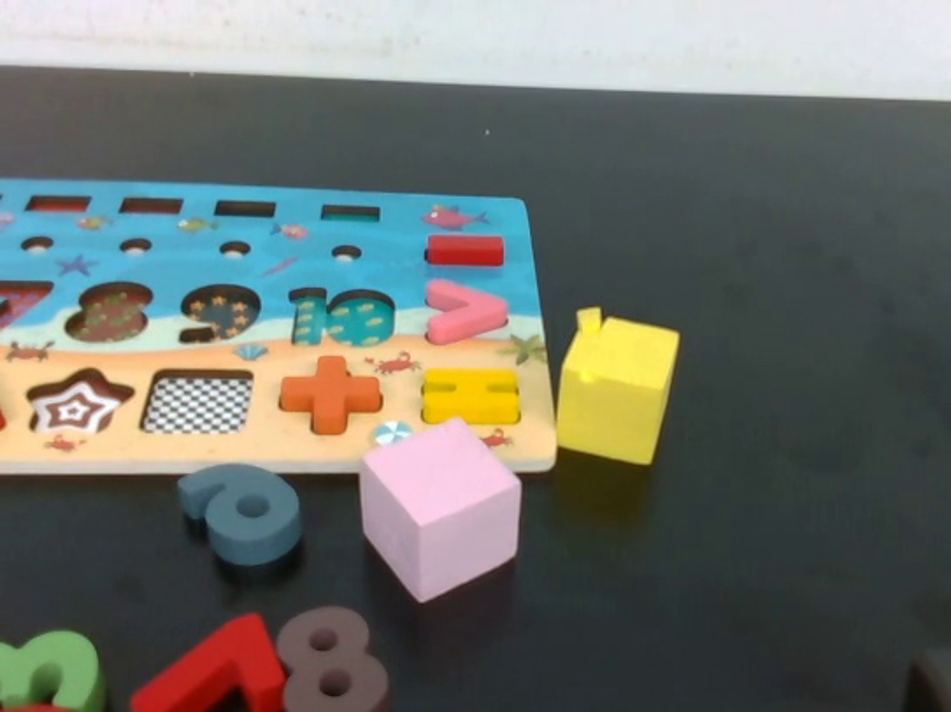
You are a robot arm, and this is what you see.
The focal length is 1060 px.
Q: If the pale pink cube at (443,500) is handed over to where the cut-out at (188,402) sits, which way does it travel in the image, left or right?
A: Left.
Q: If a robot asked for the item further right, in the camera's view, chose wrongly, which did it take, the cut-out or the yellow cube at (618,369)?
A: The cut-out.
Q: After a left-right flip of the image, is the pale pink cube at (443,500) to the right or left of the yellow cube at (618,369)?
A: Right.
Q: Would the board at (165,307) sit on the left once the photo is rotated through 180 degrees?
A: No.
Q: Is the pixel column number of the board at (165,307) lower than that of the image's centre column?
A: Yes.
